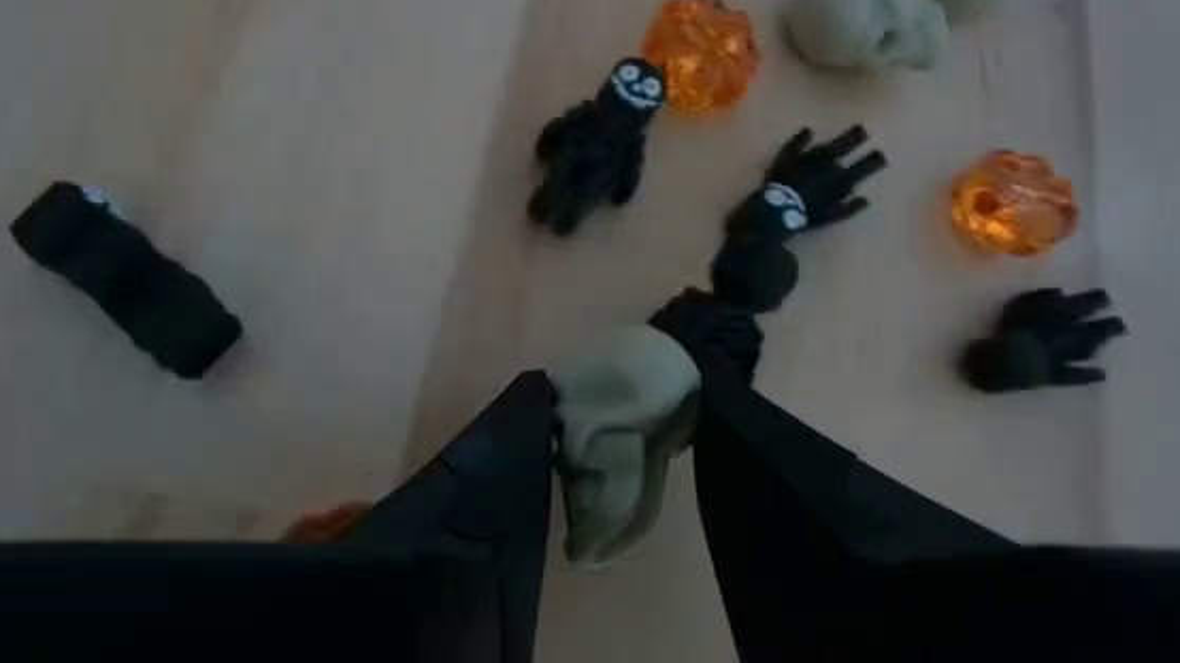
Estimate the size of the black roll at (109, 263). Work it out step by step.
True size ≈ 3.4 cm
Opposite edges: (33, 200), (220, 355)
Size in the image = √((220 − 33)² + (355 − 200)²) = 243 px
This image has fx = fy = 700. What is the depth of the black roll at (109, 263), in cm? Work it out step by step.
Depth = focal length × true size ÷ size in the image = 700 × 3.4 ÷ 243 = 9.8 cm
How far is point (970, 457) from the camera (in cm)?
13.4
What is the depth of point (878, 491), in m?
0.07
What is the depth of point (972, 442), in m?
0.14
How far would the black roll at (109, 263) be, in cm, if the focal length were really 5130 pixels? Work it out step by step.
Depth = focal length × true size ÷ size in the image = 5130 × 3.4 ÷ 243 = 71.8 cm
